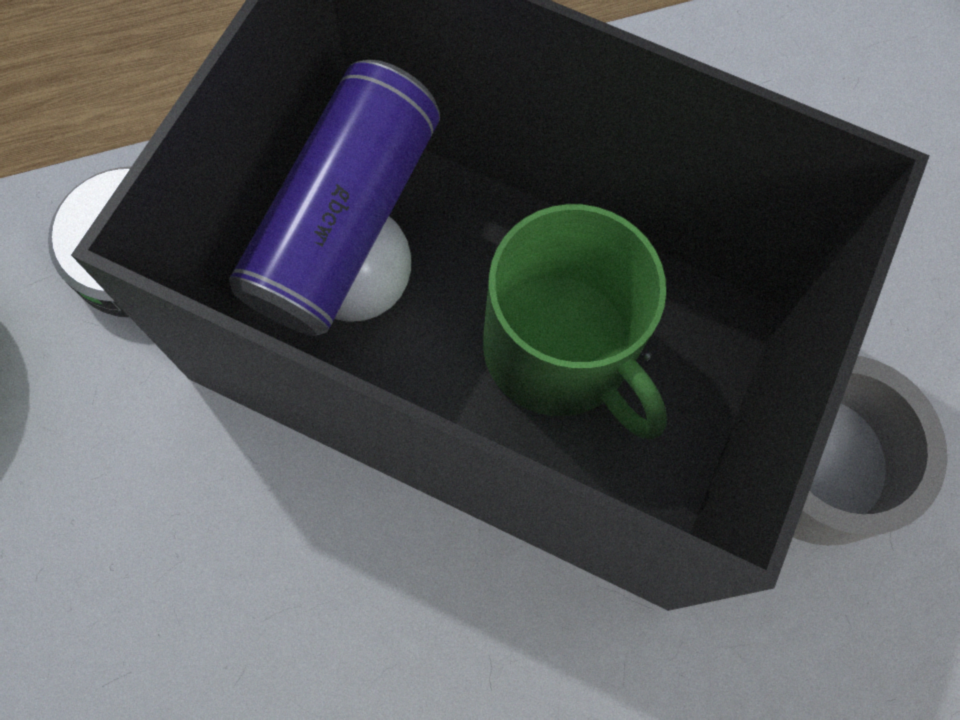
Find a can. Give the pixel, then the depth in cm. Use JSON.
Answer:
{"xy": [336, 197], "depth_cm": 42.6}

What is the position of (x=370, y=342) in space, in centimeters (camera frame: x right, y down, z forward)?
(-6.4, -1.0, 52.8)

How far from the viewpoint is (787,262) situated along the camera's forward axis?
49.9cm

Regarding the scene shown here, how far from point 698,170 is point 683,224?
0.056 metres

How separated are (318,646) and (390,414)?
7.27 inches

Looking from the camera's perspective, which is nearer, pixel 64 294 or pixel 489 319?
pixel 489 319

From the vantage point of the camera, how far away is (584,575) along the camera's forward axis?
0.493 metres

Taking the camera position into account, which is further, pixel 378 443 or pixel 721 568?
pixel 378 443

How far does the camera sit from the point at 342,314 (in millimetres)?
494

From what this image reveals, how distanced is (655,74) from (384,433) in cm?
20.4

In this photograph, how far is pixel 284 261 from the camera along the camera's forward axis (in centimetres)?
41.7

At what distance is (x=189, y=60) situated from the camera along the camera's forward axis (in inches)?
64.90

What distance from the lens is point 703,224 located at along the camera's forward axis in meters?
0.503

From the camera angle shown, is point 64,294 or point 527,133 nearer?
point 527,133

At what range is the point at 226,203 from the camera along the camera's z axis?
45.8 centimetres

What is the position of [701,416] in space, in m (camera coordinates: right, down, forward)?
(0.128, 0.033, 0.520)

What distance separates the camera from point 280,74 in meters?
0.452

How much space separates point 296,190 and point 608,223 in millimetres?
156
